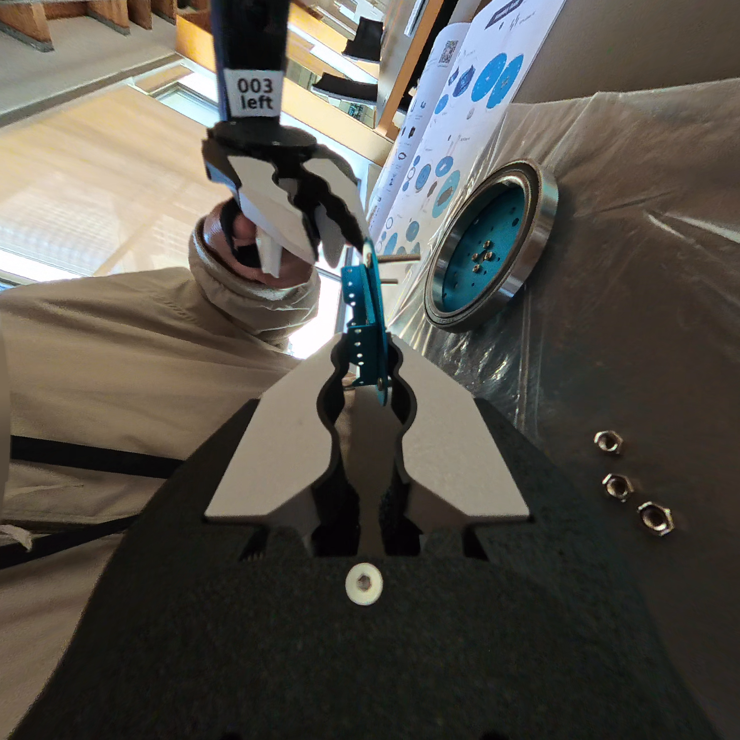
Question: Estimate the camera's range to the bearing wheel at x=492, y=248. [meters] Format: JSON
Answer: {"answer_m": 0.175}

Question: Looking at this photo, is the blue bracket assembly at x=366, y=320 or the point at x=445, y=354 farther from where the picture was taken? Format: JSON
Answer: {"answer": "point at x=445, y=354"}

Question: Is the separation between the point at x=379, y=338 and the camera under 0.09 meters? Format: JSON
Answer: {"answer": false}

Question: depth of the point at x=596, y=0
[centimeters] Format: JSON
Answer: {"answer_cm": 16.4}

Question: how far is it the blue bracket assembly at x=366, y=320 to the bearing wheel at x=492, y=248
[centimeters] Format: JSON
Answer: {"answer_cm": 9.5}

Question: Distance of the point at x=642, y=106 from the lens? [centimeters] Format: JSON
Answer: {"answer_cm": 11.9}

